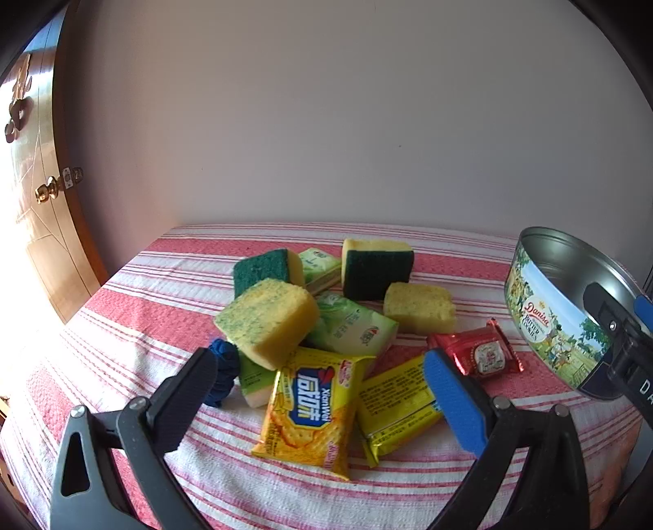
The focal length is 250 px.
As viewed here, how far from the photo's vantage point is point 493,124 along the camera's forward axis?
0.275 meters

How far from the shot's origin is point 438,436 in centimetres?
13.1

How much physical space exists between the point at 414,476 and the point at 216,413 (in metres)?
0.145

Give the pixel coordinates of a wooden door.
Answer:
[36, 192]

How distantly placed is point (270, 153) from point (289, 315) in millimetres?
346

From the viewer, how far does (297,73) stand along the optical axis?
11.86 inches

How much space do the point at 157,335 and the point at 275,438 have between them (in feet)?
0.600

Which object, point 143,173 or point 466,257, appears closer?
point 466,257

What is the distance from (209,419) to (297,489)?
8.3 centimetres

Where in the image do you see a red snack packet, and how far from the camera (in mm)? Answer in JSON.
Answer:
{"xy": [477, 352], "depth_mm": 155}

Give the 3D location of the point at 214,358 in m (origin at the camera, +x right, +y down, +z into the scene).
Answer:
(-0.045, 0.035, 0.098)

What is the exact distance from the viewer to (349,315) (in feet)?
0.645

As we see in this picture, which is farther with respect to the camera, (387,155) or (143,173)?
(143,173)

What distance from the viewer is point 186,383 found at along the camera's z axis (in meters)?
0.076

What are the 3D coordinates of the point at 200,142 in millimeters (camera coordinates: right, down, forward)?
(-231, -263, 393)

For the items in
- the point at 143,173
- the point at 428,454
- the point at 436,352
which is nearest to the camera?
the point at 436,352

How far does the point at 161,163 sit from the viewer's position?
1.399 ft

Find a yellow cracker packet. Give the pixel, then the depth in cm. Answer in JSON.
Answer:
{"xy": [312, 411], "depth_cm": 12.8}

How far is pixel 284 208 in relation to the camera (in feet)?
1.462

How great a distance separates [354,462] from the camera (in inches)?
4.92
